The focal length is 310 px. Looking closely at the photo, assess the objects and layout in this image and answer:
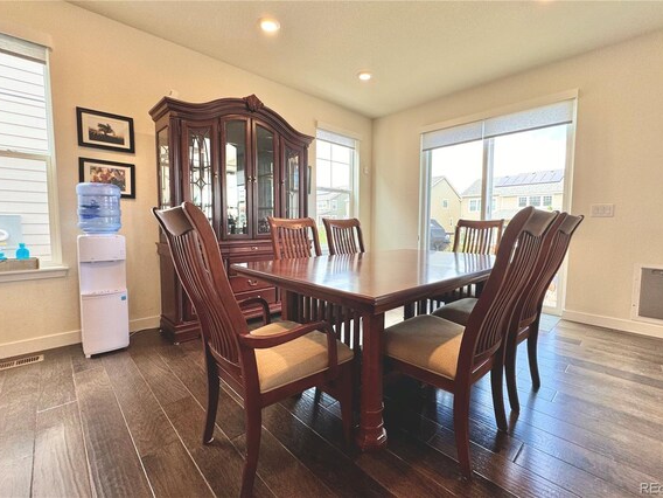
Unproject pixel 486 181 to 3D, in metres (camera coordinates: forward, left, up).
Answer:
(3.67, -1.88, 0.81)

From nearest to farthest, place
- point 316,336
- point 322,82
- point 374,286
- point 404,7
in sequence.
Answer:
point 374,286, point 316,336, point 404,7, point 322,82

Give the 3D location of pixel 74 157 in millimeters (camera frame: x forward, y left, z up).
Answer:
(2498, 2015, 719)

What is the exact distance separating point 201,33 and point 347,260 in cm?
240

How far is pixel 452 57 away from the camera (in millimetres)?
2948

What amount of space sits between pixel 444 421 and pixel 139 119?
325 cm

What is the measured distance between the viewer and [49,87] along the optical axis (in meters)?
2.37

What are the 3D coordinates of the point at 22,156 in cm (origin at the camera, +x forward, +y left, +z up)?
(238, 229, 69)

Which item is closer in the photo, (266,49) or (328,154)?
(266,49)

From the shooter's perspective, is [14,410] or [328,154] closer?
[14,410]

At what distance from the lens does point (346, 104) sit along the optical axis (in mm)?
4261

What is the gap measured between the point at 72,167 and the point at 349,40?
2508mm

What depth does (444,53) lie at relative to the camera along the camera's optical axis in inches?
113

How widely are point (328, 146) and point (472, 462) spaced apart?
3902 mm

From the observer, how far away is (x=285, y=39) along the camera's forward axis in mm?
2736

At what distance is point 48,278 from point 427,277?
281 centimetres

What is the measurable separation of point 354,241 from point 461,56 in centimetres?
208

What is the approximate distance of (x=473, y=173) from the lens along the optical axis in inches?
149

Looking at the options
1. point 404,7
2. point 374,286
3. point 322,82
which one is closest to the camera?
point 374,286

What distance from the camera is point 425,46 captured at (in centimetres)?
276

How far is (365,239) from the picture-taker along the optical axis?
195 inches

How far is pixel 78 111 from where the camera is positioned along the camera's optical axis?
249cm

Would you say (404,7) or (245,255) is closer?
(404,7)
